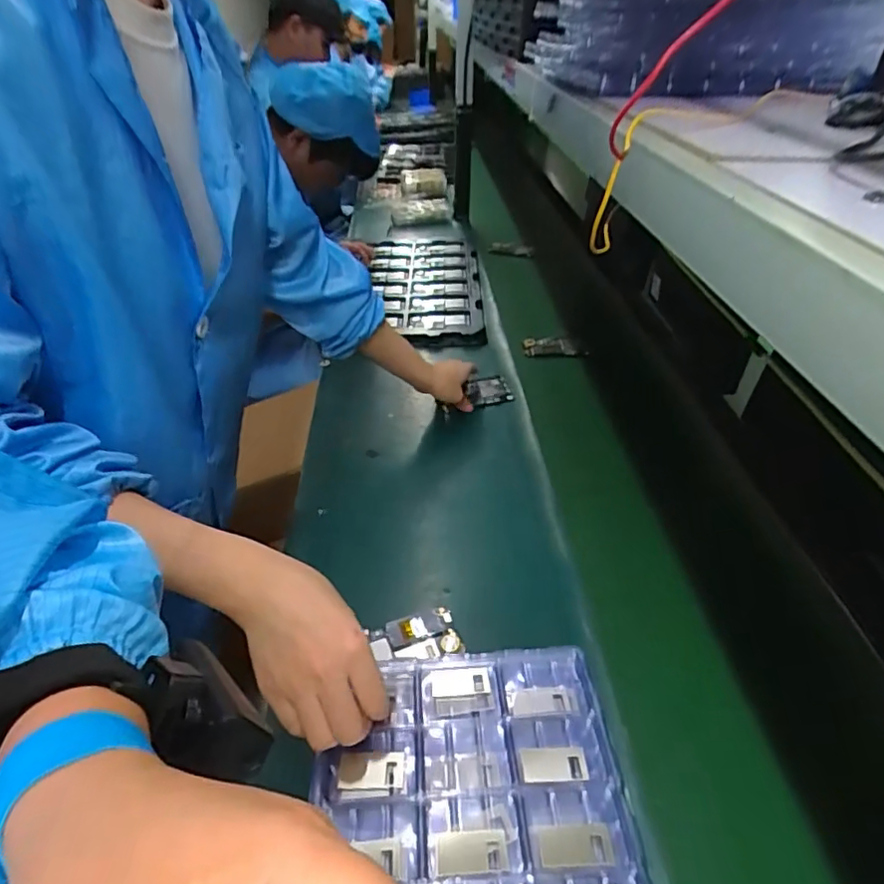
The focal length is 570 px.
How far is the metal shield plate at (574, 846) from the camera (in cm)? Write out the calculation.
Endpoints: (537, 847), (611, 843)
Physical size ≈ 4.6 cm
Size in the image = sqrt((611 - 537)^2 + (847 - 843)^2) = 74 px
Depth = focal length * physical size / size in the image = 570 * 4.6 / 74 = 35.4 cm
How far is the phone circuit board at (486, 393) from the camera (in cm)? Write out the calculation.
Endpoints: (464, 391), (512, 391)
Physical size ≈ 8.3 cm
Size in the image = 512 - 464 = 48 px
Depth = focal length * physical size / size in the image = 570 * 8.3 / 48 = 98.6 cm
